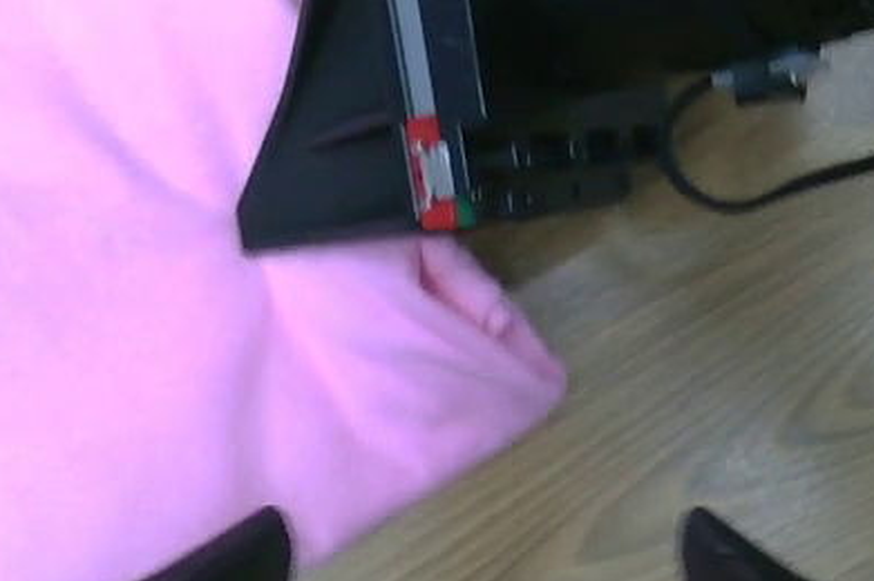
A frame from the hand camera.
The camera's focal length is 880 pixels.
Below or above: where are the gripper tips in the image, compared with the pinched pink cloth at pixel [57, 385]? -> below
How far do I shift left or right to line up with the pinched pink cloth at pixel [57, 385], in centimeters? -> left by 12.0 cm
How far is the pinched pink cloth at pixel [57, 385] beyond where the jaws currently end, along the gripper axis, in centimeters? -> 7.9 cm
